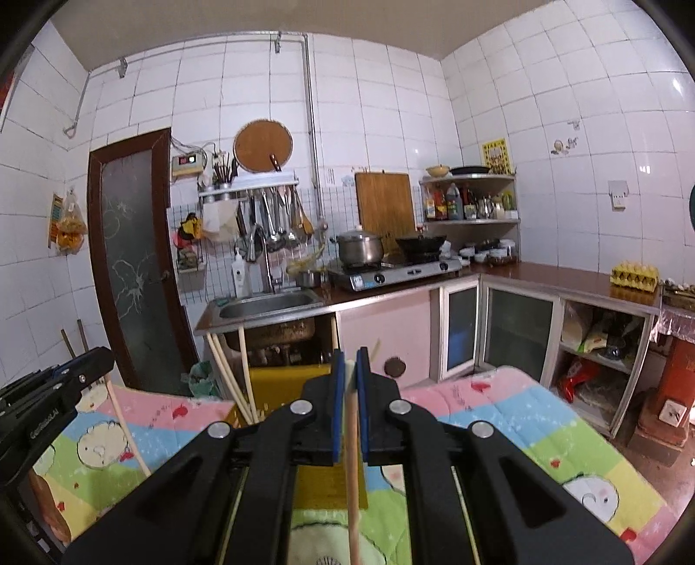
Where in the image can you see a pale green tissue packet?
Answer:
I can't find the pale green tissue packet in this picture.
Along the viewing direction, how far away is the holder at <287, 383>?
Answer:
About 29 cm
